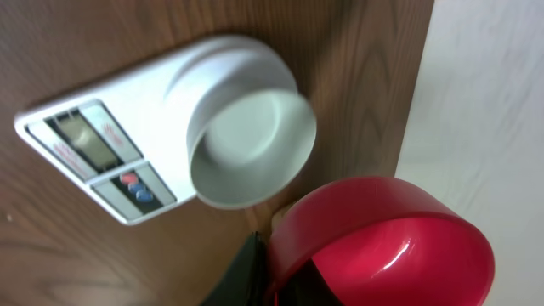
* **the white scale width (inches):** 8
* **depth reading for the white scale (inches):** 8
